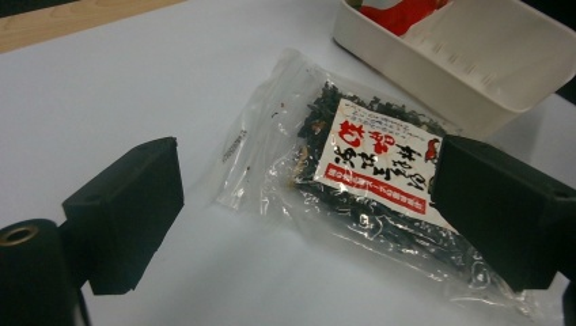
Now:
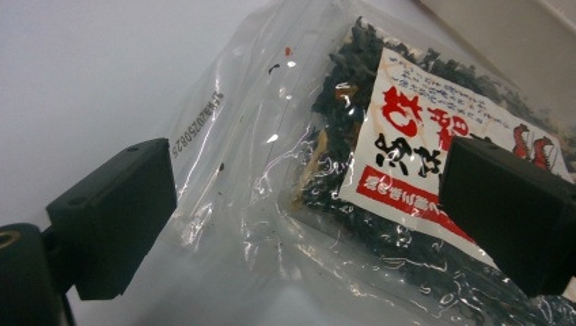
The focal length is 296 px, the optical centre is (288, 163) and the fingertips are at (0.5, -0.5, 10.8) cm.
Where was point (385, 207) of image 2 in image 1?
[340, 184]
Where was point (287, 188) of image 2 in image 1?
[284, 176]
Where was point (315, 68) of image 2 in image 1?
[299, 113]
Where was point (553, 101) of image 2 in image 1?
[464, 123]
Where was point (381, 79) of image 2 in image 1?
[338, 116]
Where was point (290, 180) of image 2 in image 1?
[285, 172]
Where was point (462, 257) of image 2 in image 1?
[386, 209]
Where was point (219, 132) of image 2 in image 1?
[245, 151]
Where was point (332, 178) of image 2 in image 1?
[309, 170]
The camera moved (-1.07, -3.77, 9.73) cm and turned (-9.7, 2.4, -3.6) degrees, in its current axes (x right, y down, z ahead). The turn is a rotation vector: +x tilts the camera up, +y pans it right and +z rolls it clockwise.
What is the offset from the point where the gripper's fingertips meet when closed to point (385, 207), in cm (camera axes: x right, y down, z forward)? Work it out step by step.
Same point in image 1: (340, 184)
Lens distortion: small
Without the rotation = (340, 184) rotated by (9.7, -2.4, 3.6) degrees = (328, 137)
Parallax in y = 137 - 207 = -70 px
Pixels from centre = 137 - 163 = -26 px
Depth = (focal length · move down - pixels from centre · move ahead) / parallax = (296 · (-3.77) - (-26) · 9.73) / (-70) = (-1115.92 - (-252.98)) / (-70) = -862.94 / (-70) = 12.3 cm
Right of the camera = (x - centre x) · depth / focal length = (385 - 288) · 12.3 / 296 = 4.0 cm
Down from the camera = (y - centre y) · depth / focal length = (207 - 163) · 12.3 / 296 = 1.8 cm
From the fingertips = (right, down, depth) - fingertips = (4.0, 1.8, 12.3) - (0.5, -0.5, 10.8) = (3.5, 2.3, 1.5) cm
Would closing now pinch that exact spot? no
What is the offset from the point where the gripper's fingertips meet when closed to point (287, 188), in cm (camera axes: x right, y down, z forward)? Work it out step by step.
Same point in image 1: (284, 176)
Lens distortion: small
Without the rotation = (284, 176) rotated by (9.7, -2.4, 3.6) degrees = (272, 125)
Parallax in y = 125 - 188 = -63 px
Pixels from centre = 125 - 163 = -38 px
Depth = (focal length · move down - pixels from centre · move ahead) / parallax = (296 · (-3.77) - (-38) · 9.73) / (-63) = (-1115.92 - (-369.74)) / (-63) = -746.18 / (-63) = 11.8 cm
Right of the camera = (x - centre x) · depth / focal length = (287 - 288) · 11.8 / 296 = 0.0 cm
Down from the camera = (y - centre y) · depth / focal length = (188 - 163) · 11.8 / 296 = 1.0 cm
From the fingertips = (right, down, depth) - fingertips = (0.0, 1.0, 11.8) - (0.5, -0.5, 10.8) = (-0.5, 1.5, 1.0) cm
Would closing now pinch that exact spot? maybe
